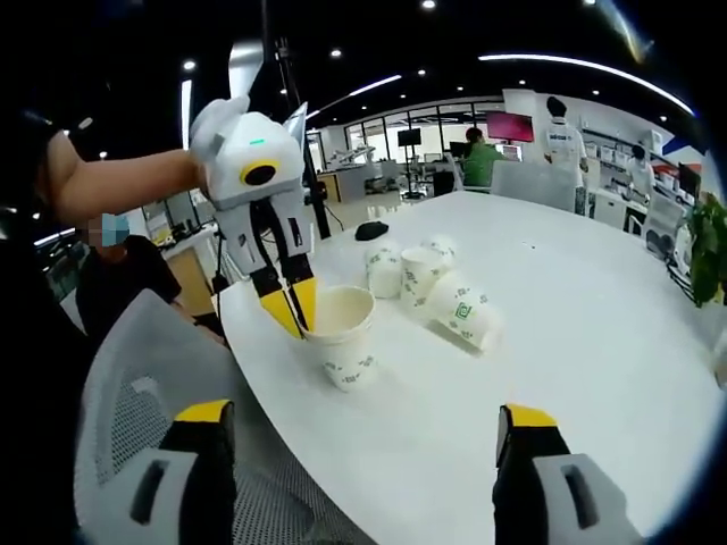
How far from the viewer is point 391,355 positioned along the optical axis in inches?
11.06

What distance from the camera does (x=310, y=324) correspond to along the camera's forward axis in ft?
0.69

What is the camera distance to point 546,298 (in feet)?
1.03

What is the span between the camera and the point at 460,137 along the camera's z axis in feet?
13.09

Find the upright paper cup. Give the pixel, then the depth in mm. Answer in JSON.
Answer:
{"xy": [344, 336], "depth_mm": 195}

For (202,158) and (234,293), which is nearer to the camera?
(202,158)

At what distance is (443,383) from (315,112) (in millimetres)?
6072

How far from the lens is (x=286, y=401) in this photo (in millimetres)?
241

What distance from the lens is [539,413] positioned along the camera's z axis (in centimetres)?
7.5

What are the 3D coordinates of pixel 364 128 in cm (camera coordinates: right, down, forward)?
(-1.2, -397.4, 482.9)

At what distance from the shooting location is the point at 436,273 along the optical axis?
29.5 cm

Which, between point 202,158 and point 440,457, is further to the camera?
point 440,457

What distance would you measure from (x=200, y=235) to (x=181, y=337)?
64.65 inches

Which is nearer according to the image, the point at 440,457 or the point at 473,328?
the point at 440,457

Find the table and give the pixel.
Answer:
(591, 341)

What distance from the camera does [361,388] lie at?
0.807 ft

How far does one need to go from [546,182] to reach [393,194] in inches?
168.26

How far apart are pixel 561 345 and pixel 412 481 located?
250 mm

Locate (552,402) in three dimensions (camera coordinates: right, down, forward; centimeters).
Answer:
(19.9, 11.7, 17.4)
